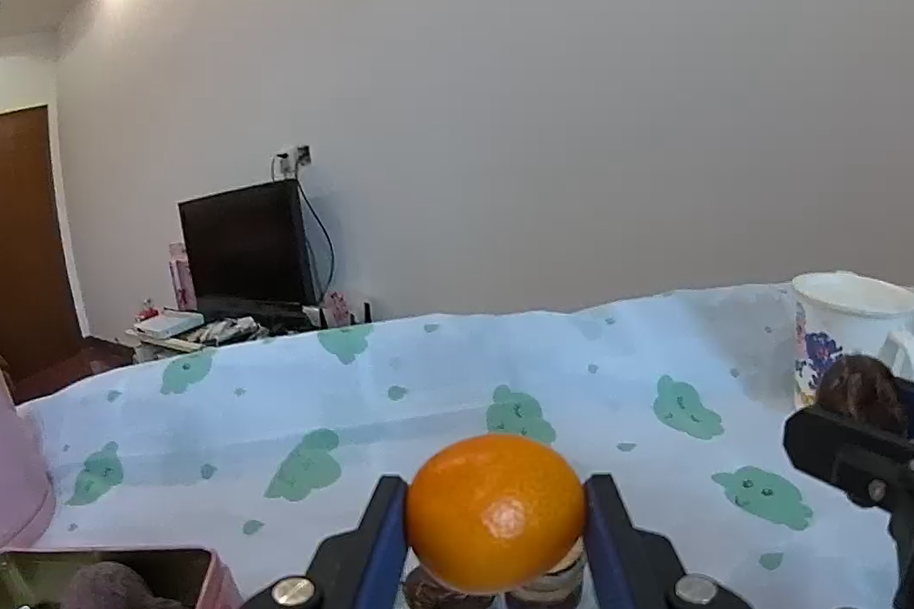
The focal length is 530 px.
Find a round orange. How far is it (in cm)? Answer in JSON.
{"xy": [493, 507], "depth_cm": 10.2}
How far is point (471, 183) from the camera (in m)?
1.444
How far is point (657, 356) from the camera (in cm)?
39.2
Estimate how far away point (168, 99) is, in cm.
196.9
